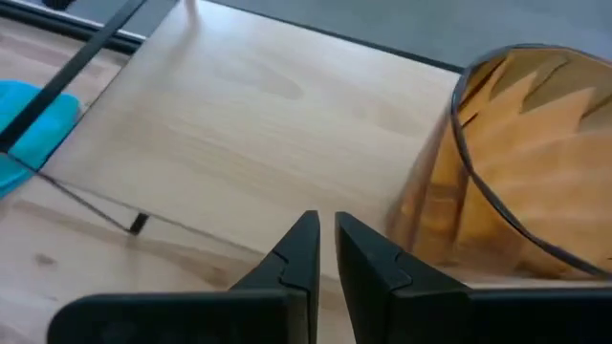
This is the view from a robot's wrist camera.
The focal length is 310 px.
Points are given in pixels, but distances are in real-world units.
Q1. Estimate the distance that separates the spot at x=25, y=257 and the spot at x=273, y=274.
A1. Approximately 38.1cm.

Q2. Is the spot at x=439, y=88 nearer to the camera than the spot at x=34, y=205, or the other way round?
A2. That's the spot at x=439, y=88.

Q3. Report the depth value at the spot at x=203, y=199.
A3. Roughly 20.2cm.

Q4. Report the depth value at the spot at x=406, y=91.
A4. Maybe 25.4cm.

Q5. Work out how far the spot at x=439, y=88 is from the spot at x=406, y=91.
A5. Estimated: 2.9cm.

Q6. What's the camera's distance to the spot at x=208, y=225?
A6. 19.5cm, roughly.

